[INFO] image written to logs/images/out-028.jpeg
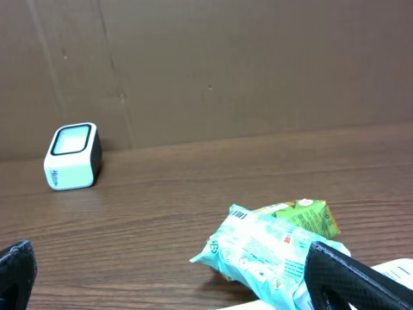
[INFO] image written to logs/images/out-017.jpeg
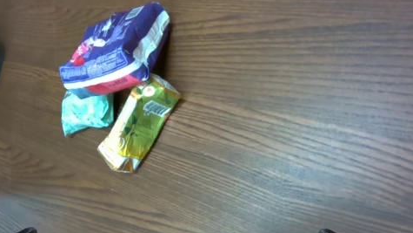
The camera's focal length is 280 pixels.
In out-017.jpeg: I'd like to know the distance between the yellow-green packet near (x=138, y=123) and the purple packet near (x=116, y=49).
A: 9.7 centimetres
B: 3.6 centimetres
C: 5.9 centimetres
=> A
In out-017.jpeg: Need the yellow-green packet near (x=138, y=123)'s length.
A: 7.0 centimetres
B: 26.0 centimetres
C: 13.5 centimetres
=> C
